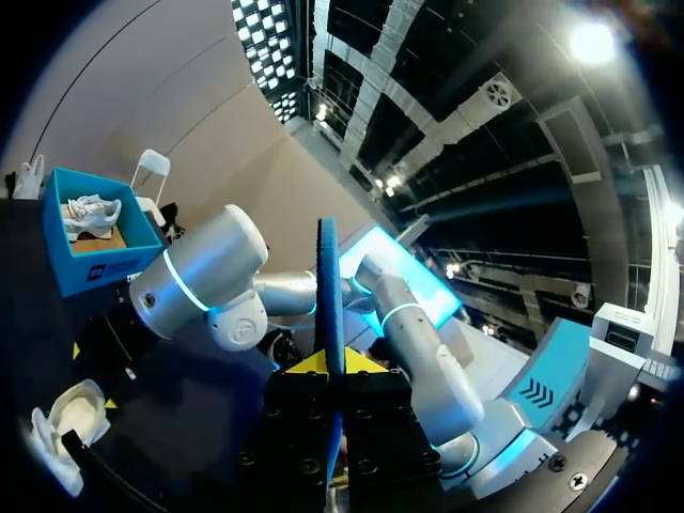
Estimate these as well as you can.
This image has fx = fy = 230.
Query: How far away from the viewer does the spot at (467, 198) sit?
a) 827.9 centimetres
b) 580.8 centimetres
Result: b
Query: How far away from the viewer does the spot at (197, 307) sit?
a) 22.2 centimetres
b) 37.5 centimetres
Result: a
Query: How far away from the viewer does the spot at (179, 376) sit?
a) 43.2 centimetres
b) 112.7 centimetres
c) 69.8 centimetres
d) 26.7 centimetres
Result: a
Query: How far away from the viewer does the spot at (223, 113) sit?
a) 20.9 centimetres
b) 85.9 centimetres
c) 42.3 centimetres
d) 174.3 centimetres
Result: d
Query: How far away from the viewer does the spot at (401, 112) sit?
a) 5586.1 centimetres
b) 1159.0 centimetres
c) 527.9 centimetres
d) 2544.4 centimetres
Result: c
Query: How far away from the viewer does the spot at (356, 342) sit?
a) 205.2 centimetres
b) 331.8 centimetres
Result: a
